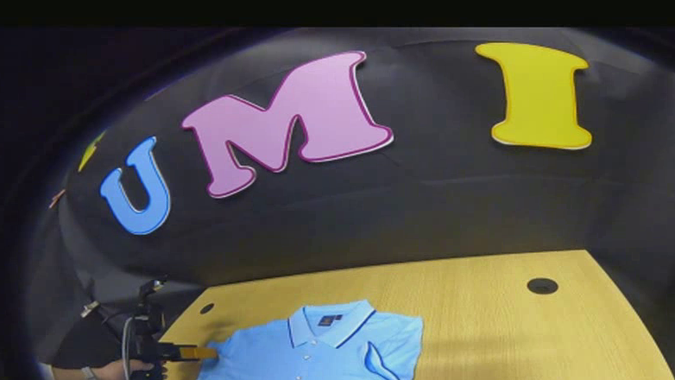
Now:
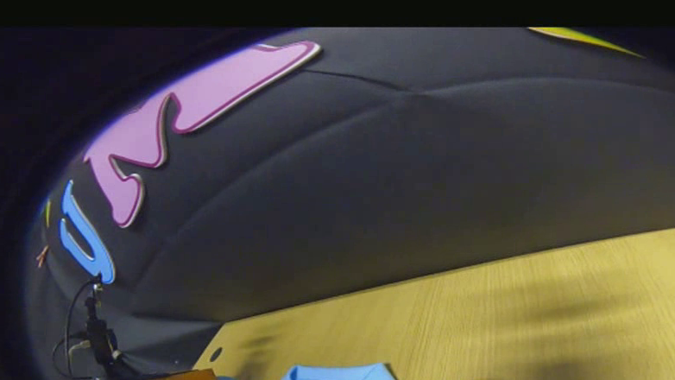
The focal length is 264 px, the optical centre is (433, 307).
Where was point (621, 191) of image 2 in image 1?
[496, 228]
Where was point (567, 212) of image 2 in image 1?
[463, 237]
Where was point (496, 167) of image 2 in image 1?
[433, 214]
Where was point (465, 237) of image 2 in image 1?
[411, 243]
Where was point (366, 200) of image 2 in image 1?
[372, 219]
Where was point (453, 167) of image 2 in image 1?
[414, 212]
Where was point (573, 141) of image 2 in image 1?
[472, 205]
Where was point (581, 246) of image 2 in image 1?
[471, 255]
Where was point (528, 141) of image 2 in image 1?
[450, 205]
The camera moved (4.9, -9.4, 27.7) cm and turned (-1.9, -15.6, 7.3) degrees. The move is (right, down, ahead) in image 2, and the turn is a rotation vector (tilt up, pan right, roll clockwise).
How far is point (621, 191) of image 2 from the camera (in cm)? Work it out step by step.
Match in image 1: (496, 228)
Lens distortion: too large to triangulate
Estimated depth ≈ 17.9 cm
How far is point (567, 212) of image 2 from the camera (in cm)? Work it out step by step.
Match in image 1: (463, 237)
Lens distortion: too large to triangulate
Estimated depth ≈ 21.9 cm
